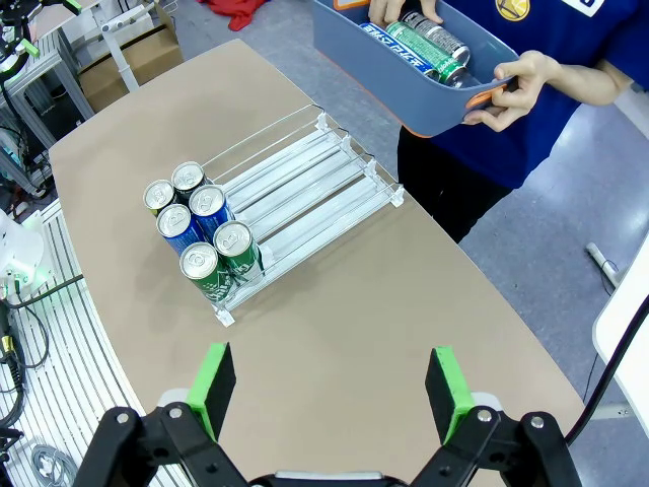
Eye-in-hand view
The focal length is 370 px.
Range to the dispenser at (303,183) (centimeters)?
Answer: 66.0 centimeters.
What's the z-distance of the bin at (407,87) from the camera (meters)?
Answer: 0.397 meters.
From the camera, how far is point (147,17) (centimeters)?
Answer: 174.7 centimeters.
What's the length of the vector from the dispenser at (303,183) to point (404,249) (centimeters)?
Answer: 21.7 centimeters.
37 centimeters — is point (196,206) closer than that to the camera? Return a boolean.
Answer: False
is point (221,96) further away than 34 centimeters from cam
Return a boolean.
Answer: True
